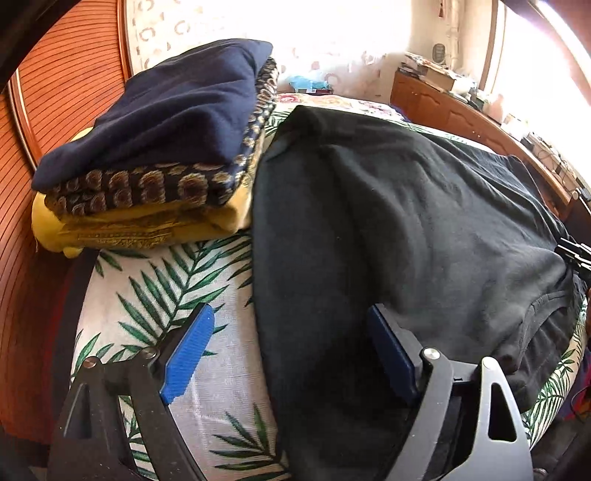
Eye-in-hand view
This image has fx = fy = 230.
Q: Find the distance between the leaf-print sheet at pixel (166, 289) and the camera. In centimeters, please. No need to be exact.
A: It's roughly 12 cm from the lens.
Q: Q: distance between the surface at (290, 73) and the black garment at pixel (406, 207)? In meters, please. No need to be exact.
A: Roughly 1.95 m in a straight line.
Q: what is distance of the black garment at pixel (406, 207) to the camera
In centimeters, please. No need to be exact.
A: 16 cm or so.
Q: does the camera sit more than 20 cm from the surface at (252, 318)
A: No
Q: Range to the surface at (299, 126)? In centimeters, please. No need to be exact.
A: About 22 cm.
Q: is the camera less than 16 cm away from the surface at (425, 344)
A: Yes
